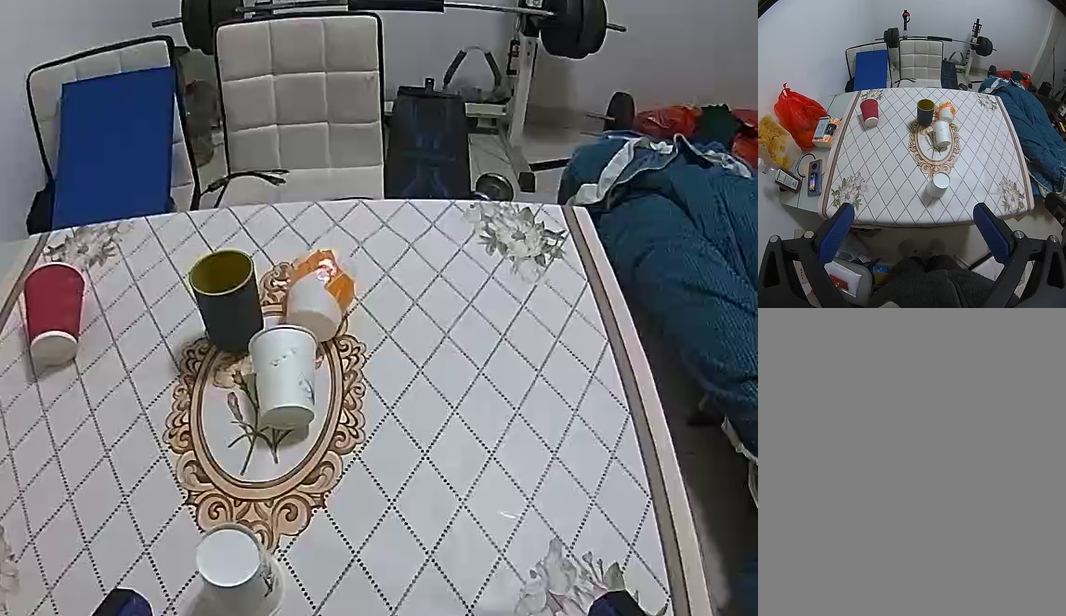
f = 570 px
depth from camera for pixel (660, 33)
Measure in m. Roughly 2.19 metres.
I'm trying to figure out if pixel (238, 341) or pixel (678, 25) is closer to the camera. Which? Pixel (238, 341) is nearer.
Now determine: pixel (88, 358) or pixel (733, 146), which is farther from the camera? Pixel (733, 146) is farther.
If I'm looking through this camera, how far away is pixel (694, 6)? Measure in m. 2.07 metres.
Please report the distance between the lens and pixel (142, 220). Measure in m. About 0.84 metres.
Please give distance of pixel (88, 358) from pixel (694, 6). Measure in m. My estimate is 2.71 metres.
